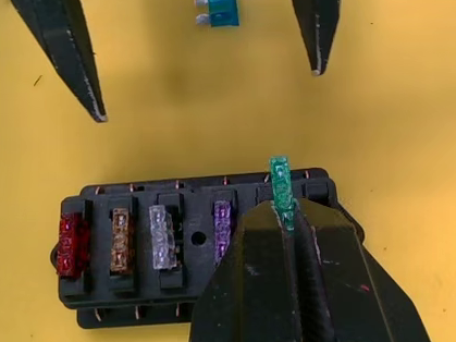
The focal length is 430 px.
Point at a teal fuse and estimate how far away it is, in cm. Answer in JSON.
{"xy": [219, 7], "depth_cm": 17.8}
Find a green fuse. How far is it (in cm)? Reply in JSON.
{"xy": [279, 183], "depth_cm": 10.3}
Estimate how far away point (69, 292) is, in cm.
12.5
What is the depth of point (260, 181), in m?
0.150
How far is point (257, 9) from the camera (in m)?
0.181
